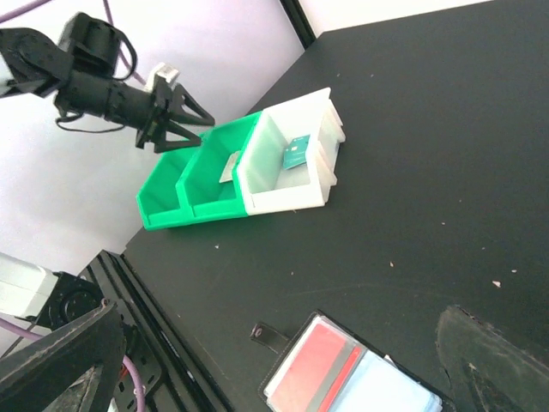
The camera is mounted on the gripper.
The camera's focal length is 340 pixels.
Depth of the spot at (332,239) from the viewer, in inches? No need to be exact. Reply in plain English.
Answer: The distance from the camera to the spot at (332,239) is 16 inches.
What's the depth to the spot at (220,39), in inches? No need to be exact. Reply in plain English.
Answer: In this image, the depth of the spot at (220,39) is roughly 30 inches.
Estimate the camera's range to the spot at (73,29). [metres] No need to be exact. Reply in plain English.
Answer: The range from the camera to the spot at (73,29) is 0.41 metres.
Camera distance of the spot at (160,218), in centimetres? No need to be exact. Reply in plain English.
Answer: Looking through the camera, the spot at (160,218) is about 59 centimetres away.
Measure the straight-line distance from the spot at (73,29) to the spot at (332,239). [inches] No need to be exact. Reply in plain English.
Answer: A straight line from the spot at (73,29) to the spot at (332,239) would be 16 inches long.
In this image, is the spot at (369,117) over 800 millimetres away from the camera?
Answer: No.
